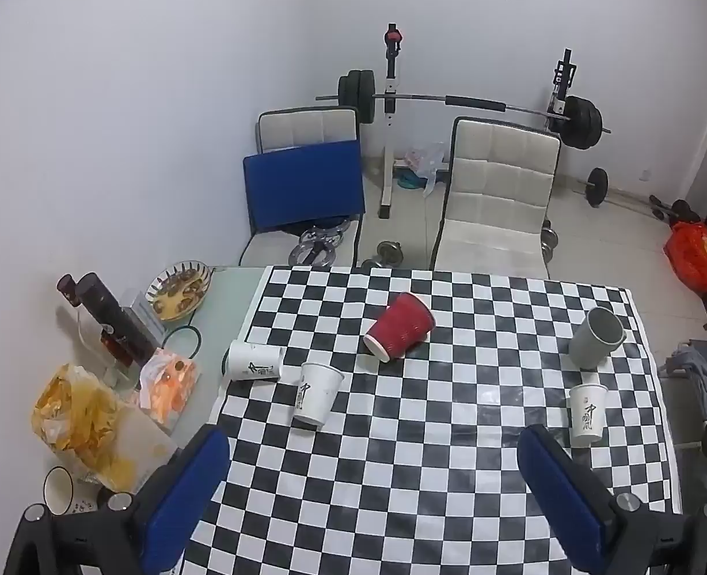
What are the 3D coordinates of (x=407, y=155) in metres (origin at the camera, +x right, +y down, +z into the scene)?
(0.353, -0.897, 2.274)

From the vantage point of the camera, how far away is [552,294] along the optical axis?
70.2cm

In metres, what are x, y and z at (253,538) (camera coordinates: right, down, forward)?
(-0.159, 0.376, 0.427)

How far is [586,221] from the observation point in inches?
79.92

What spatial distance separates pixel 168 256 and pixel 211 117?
0.451 meters

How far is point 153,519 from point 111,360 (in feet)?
2.237

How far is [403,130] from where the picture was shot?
222.3cm

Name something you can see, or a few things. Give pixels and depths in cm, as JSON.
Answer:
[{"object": "barbell rack", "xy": [462, 102], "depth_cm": 169.5}, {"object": "white paper cup", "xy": [316, 393], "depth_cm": 53.1}, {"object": "checkered tablecloth", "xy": [398, 485], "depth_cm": 47.6}, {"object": "red paper cup", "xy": [399, 325], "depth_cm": 59.8}, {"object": "grey mug", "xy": [595, 337], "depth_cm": 51.2}, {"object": "patterned bowl", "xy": [179, 291], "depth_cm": 76.6}]

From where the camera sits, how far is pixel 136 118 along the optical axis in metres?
0.629

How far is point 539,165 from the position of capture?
1110 mm

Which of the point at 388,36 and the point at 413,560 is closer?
the point at 413,560

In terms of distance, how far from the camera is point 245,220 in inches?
52.00

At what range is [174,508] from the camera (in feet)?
0.240

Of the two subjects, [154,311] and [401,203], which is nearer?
[154,311]

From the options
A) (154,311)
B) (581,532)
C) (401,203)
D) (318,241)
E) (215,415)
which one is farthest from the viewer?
(401,203)

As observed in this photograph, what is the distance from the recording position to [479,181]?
1.231 metres

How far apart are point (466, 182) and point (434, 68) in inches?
45.59

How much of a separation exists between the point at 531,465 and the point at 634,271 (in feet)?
7.688
